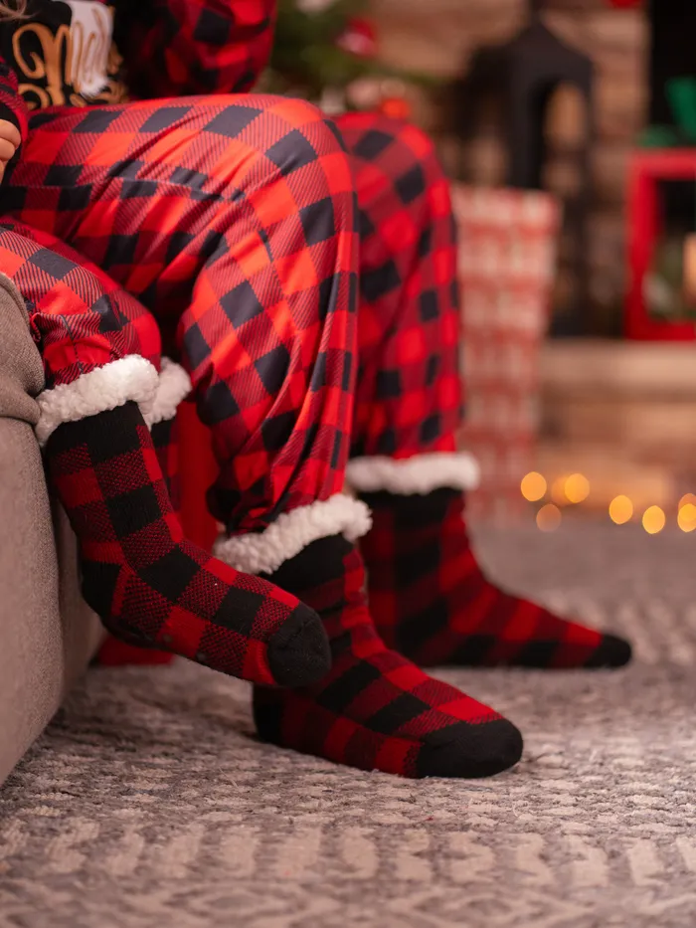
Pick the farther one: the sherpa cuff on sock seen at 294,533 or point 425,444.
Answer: point 425,444
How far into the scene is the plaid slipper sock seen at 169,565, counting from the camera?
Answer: 121 centimetres
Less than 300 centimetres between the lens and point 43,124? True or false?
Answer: true
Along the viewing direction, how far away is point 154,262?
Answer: 131 centimetres
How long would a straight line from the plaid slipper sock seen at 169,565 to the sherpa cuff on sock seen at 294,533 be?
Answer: 11 centimetres
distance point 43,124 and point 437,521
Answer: 49 centimetres
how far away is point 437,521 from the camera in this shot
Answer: 154 centimetres
